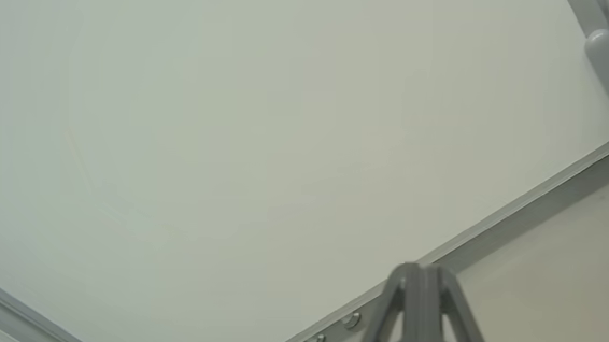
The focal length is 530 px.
1. At what distance from the camera does pixel 242,140 appear?
744 mm
2. Quick one: depth of pixel 511,183?
734 mm
3. Does pixel 105,104 or pixel 331,291 sit farther from the camera?
Pixel 331,291
